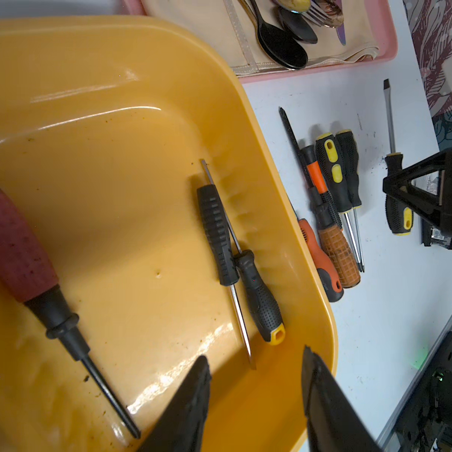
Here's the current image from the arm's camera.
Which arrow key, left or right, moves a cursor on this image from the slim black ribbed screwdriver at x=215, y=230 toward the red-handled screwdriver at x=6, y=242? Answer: Left.
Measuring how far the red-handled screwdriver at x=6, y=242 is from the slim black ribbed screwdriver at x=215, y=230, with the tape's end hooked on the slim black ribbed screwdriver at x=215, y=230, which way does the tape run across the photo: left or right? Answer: Left.
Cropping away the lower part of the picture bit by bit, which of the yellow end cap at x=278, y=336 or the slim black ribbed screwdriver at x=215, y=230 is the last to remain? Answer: The slim black ribbed screwdriver.
